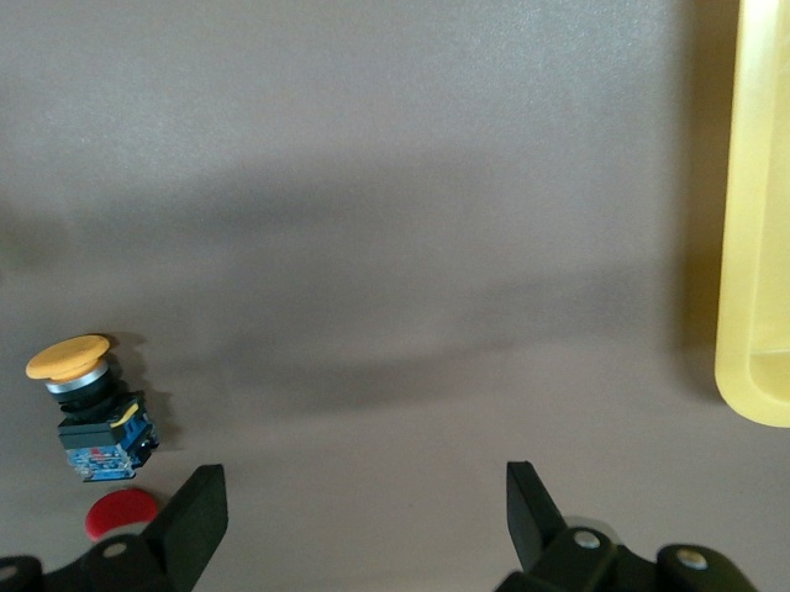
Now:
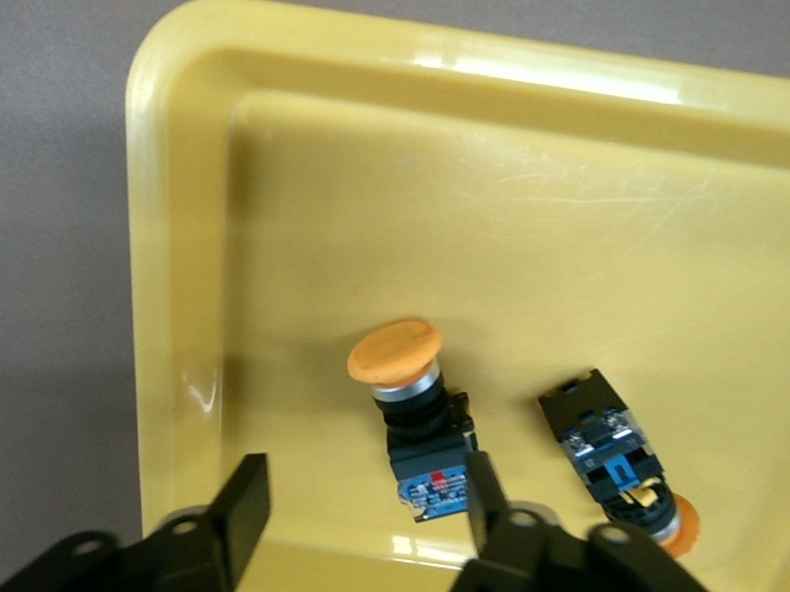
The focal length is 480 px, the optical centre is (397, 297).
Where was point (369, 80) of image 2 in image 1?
out of view
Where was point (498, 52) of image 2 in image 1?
out of view
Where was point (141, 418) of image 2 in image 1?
[732, 209]
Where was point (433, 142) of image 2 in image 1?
out of view
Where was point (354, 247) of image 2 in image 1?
out of view
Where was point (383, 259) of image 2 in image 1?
out of view
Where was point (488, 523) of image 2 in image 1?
on the gripper
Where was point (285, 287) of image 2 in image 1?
out of view
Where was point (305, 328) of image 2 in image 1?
out of view
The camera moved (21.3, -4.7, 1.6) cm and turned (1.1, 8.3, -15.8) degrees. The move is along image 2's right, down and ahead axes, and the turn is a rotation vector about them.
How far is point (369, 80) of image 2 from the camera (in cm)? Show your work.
Match in image 1: out of view, so can't triangulate
Estimated depth: about 16.3 cm
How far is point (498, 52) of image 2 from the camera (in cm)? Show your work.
Match in image 1: out of view, so can't triangulate
Estimated depth: about 14.9 cm
